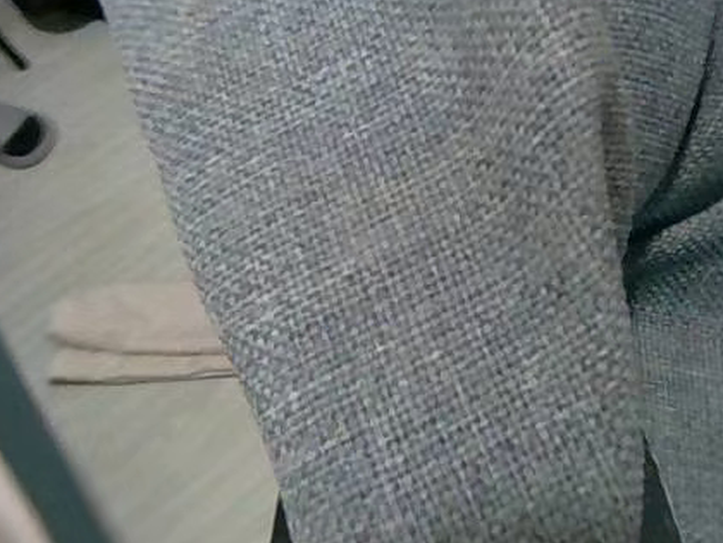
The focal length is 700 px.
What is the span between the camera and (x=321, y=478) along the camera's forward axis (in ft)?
0.21

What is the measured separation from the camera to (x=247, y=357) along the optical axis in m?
0.07

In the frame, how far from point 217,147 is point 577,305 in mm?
38

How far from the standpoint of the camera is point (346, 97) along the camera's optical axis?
2.62 inches

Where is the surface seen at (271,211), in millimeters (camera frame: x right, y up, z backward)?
(-9, 6, -68)

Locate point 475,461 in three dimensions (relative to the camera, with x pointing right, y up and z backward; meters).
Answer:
(0.010, -0.016, -0.060)

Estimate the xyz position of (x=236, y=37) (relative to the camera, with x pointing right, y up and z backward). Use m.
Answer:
(-0.013, 0.024, -0.071)

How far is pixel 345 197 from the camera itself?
0.215ft

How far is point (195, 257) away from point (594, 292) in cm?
3.8

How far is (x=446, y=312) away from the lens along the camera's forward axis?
0.06 m

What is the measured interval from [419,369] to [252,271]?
19mm

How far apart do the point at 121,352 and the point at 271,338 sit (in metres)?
0.88

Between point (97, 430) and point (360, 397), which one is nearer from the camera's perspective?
point (360, 397)

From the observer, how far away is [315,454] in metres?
0.06

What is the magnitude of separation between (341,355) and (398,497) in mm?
13

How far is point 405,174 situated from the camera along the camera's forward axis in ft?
0.21

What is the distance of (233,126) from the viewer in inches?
2.78

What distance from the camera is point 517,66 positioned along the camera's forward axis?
6.4cm

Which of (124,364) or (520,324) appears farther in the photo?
(124,364)
